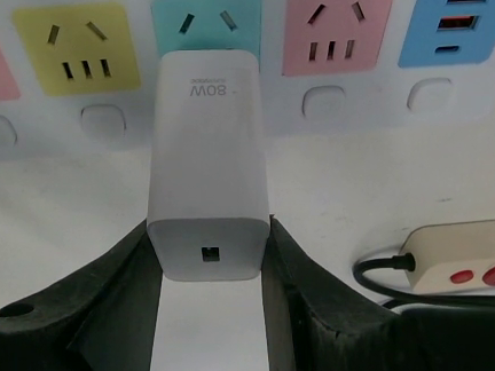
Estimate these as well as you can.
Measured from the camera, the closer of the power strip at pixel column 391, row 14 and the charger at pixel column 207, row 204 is the charger.
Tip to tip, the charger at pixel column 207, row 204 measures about 7.4cm.
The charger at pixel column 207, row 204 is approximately 3.2cm in width.
